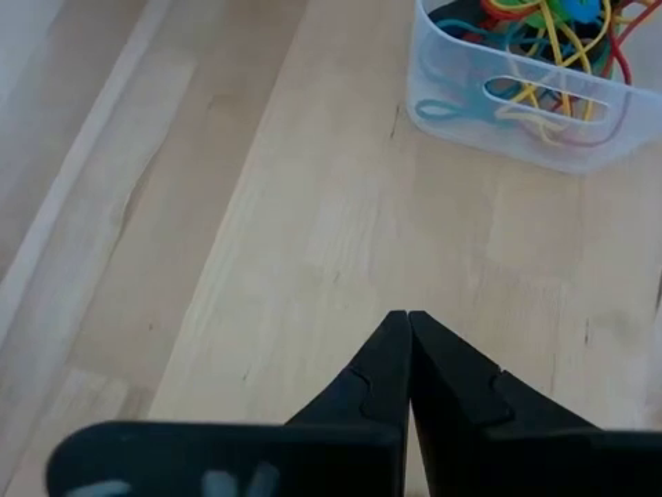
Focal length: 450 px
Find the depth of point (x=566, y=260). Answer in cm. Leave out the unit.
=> 23.6
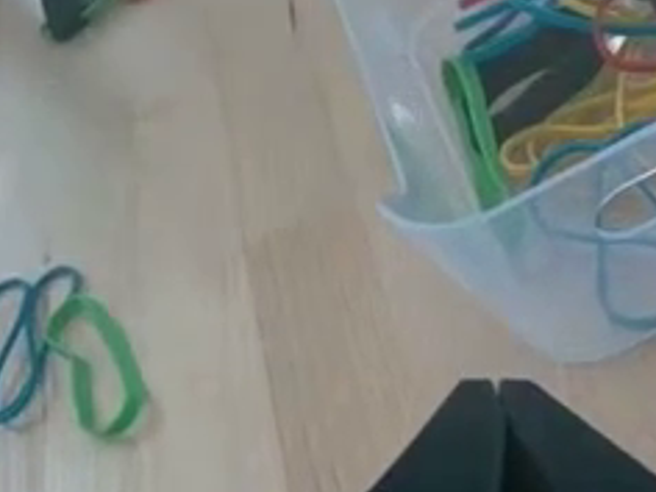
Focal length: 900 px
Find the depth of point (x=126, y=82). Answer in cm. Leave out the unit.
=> 45.4
